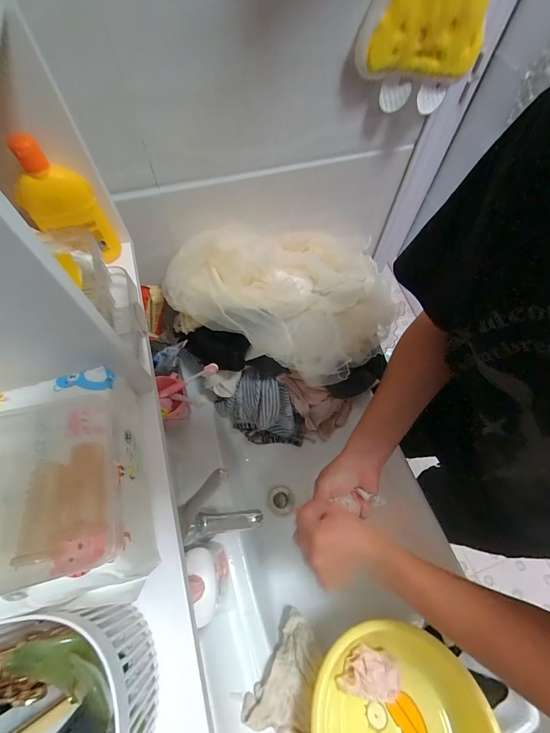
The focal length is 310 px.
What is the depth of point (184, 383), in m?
0.535
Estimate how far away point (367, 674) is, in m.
0.439
